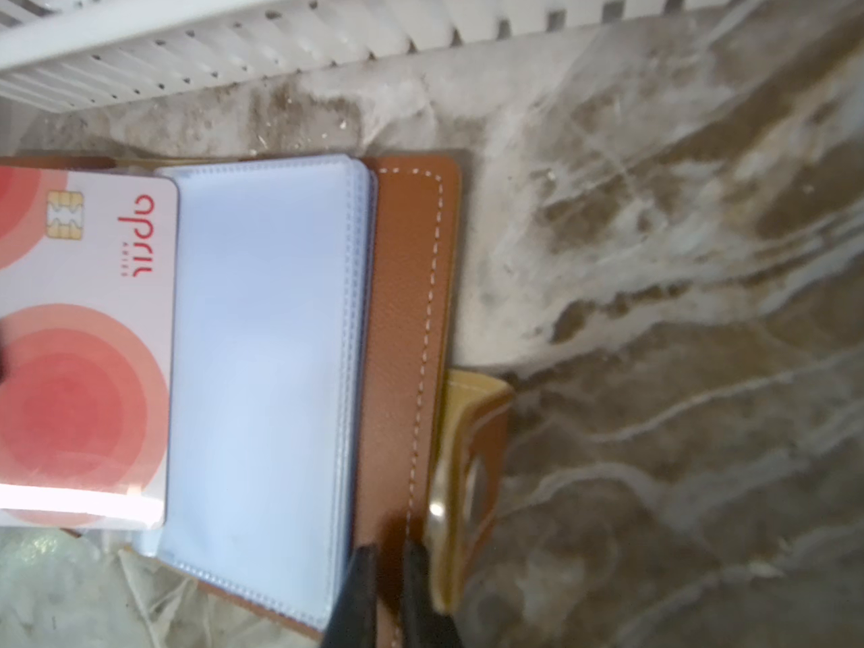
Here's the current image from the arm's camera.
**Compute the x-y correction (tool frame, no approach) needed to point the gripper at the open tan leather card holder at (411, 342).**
Right: 0.6 cm, then up: 3.9 cm

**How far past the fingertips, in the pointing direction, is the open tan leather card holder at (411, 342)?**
2.1 cm

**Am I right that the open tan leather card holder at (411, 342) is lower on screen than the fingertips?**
No

